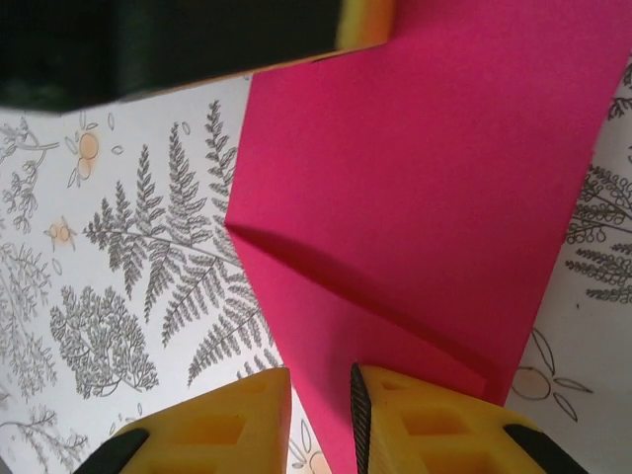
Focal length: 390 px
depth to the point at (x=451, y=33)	7.8 centimetres
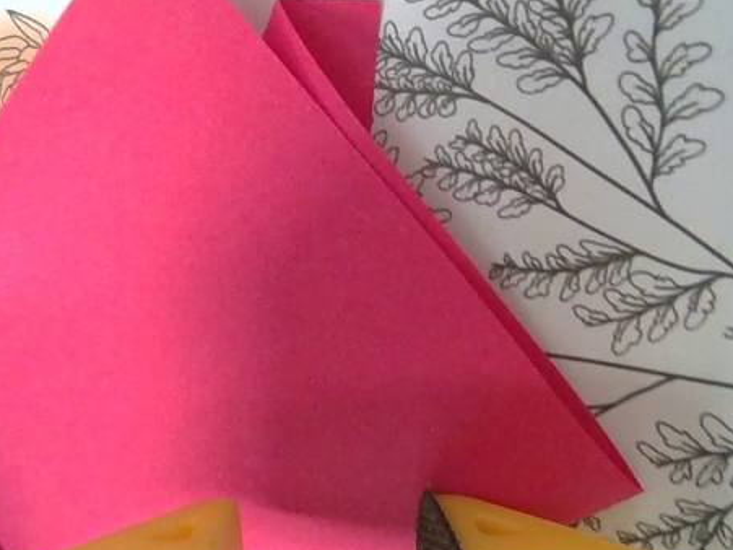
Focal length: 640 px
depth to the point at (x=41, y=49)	9.2 centimetres
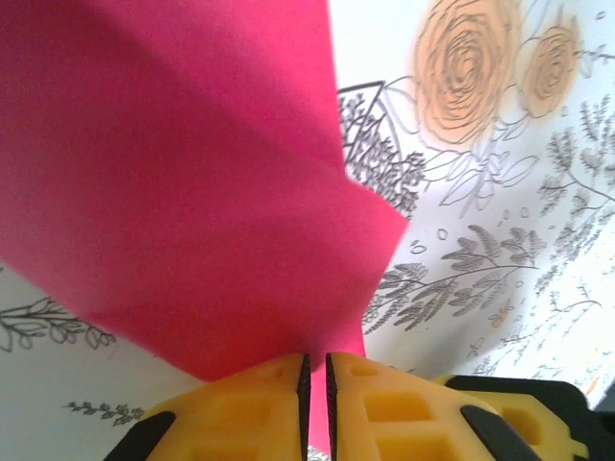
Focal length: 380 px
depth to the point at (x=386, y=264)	10.2 centimetres
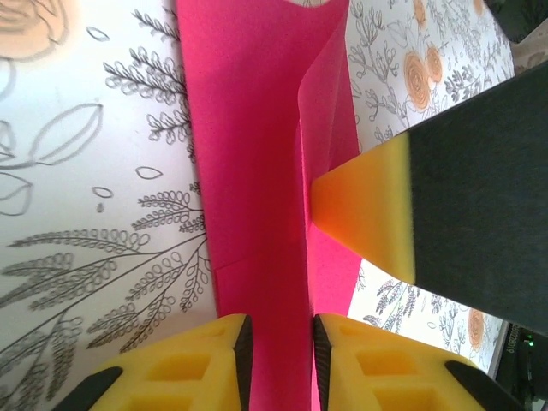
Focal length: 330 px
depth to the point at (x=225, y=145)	10.7 centimetres
